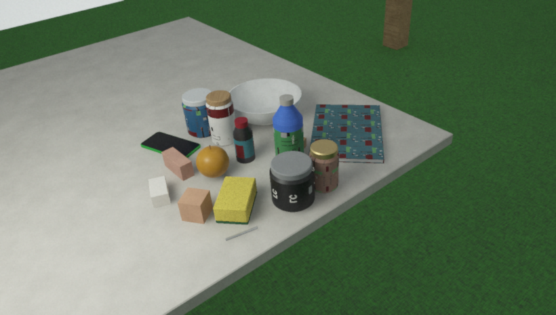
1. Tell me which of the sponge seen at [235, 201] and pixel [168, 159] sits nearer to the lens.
the sponge seen at [235, 201]
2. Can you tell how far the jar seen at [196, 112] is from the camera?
108 cm
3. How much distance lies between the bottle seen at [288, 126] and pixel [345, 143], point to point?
18 cm
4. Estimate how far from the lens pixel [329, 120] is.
114 cm
